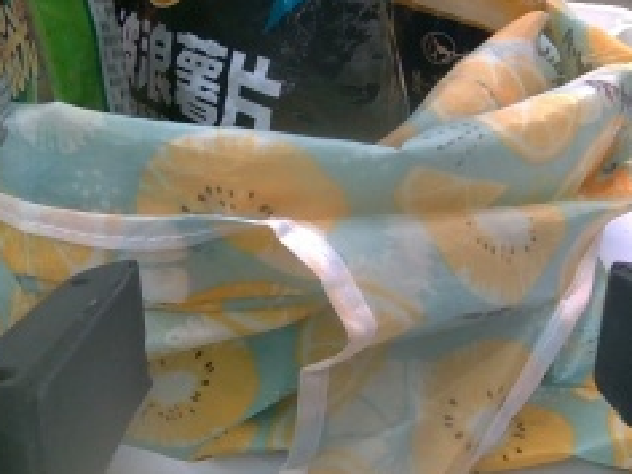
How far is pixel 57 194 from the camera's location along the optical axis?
118 mm

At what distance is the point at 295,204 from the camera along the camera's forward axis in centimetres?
11.3

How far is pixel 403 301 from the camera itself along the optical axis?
4.95 inches

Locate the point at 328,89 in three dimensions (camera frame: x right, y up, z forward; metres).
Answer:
(0.003, 0.034, 0.137)

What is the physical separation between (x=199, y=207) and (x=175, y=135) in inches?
0.60

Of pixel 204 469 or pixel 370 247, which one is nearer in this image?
pixel 370 247

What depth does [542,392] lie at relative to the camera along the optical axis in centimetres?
19.4

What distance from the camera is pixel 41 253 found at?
0.123 m

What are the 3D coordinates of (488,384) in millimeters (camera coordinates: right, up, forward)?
(47, -40, 157)

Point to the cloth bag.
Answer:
(287,282)

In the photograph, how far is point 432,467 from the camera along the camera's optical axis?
0.512 feet

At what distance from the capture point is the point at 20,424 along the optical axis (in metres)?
0.063

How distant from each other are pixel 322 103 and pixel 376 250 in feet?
0.126

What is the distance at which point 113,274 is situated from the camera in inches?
3.60

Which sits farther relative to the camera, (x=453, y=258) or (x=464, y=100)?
(x=464, y=100)

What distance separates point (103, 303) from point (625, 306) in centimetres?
7.9

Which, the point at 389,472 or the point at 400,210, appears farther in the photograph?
the point at 389,472
